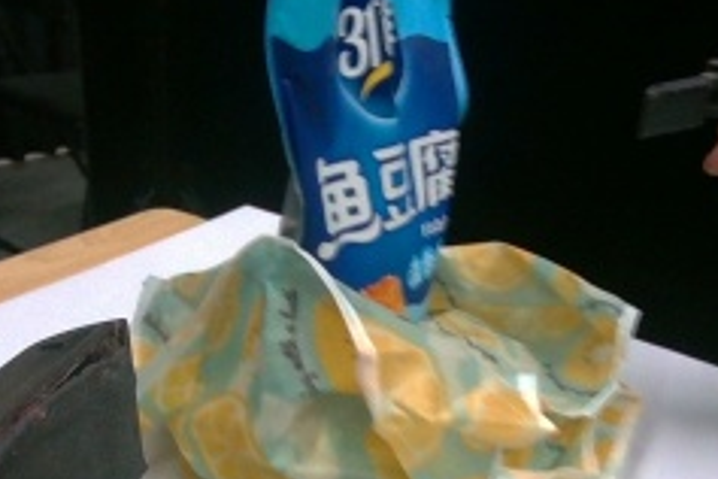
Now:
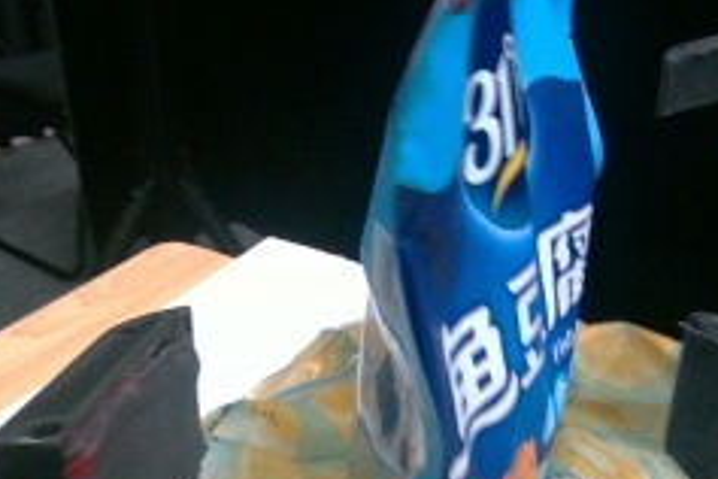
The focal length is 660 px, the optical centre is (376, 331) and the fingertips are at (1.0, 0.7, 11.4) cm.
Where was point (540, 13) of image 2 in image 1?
out of view
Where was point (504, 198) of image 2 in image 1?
[371, 92]
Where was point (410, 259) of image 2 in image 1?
[289, 95]
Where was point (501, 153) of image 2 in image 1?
[368, 63]
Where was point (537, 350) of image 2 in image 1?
[400, 209]
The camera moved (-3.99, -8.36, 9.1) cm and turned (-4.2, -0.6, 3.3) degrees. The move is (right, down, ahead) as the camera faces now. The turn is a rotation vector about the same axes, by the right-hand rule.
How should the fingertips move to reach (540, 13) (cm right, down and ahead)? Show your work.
In image 1: out of view, so can't triangulate
Depth by eye ≈ 21.1 cm
Right of the camera = (x - centre x) × depth / focal length = (540 - 376) × 21.1 / 660 = 5.2 cm
Down from the camera = (y - centre y) × depth / focal length = (13 - 331) × 21.1 / 660 = -10.2 cm
From the fingertips = (right, down, depth) - fingertips = (5.2, -10.2, 21.1) - (1.0, 0.7, 11.4) = (4.2, -10.9, 9.7) cm
If I closed now, would that point be between the fingertips? no
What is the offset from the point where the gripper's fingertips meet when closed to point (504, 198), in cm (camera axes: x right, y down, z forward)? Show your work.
In image 1: (371, 92)
Lens distortion: small
Corrected for the turn = (371, 92) rotated by (4.2, 0.6, -3.3) degrees = (362, 36)
Disparity in y = 36 - 198 = -162 px
Pixels from centre = 36 - 331 = -295 px
Depth = (focal length × move down - pixels from centre × move ahead) / disparity = (660 × (-8.36) - (-295) × 9.1) / (-162) = (-5517.6 - (-2684.5)) / (-162) = -2833.1 / (-162) = 17.5 cm
Right of the camera = (x - centre x) × depth / focal length = (504 - 376) × 17.5 / 660 = 3.4 cm
Down from the camera = (y - centre y) × depth / focal length = (198 - 331) × 17.5 / 660 = -3.5 cm
From the fingertips = (right, down, depth) - fingertips = (3.4, -3.5, 17.5) - (1.0, 0.7, 11.4) = (2.4, -4.2, 6.1) cm
If I closed now, would that point be between the fingertips? no
